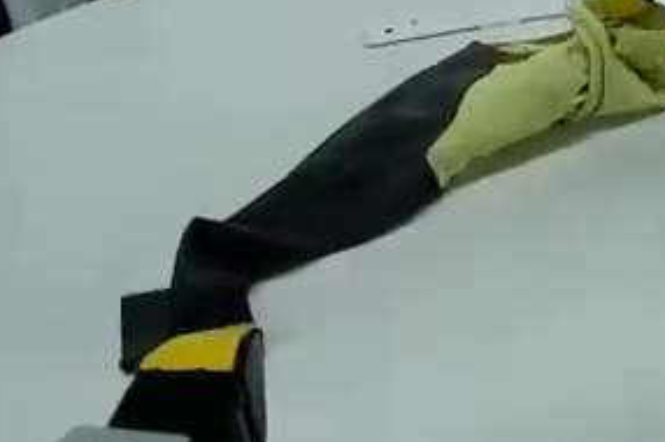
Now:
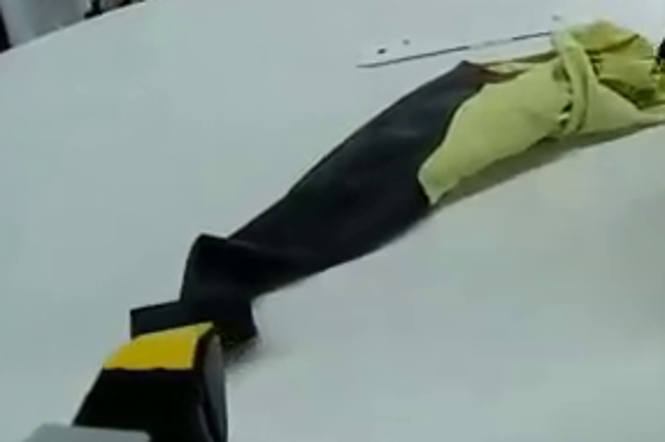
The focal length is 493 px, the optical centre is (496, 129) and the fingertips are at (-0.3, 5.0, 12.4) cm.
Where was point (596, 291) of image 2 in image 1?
[613, 281]
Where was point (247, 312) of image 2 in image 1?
[243, 300]
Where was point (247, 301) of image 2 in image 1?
[243, 288]
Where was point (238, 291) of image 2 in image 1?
[232, 278]
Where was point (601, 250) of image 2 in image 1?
[617, 237]
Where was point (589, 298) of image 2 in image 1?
[605, 289]
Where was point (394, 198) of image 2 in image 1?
[400, 181]
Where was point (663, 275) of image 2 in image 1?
out of view
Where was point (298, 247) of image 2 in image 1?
[299, 232]
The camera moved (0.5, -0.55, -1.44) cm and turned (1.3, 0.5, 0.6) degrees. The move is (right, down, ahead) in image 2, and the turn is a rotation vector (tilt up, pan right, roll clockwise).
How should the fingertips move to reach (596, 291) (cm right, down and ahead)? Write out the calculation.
In image 1: (613, 281)
Lens distortion: small
With the camera's turn undone = (613, 281) rotated by (-1.3, -0.5, -0.6) degrees = (611, 292)
Shift in x = 611 - 596 = 15 px
Pixels from centre = 611 - 496 = 115 px
Depth = (focal length * move right - pixels from centre * move ahead) / shift = (493 * 0.5 - 115 * (-1.44)) / 15 = (246.5 - (-165.6)) / 15 = 412.1 / 15 = 27.5 cm
Right of the camera: about 5.9 cm
Down from the camera: about 9.5 cm
From the fingertips = (right, down, depth) - fingertips = (5.9, 9.5, 27.5) - (-0.3, 5.0, 12.4) = (6.2, 4.5, 15.1) cm
Would closing now pinch that exact spot? no
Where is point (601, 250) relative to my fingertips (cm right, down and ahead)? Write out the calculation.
In image 1: (617, 237)
Lens distortion: too large to triangulate
Estimated depth: about 30.3 cm
Right of the camera: about 6.7 cm
Down from the camera: about 7.7 cm
From the fingertips = (right, down, depth) - fingertips = (6.7, 7.7, 30.3) - (-0.3, 5.0, 12.4) = (7.0, 2.7, 17.9) cm
Would closing now pinch that exact spot? no
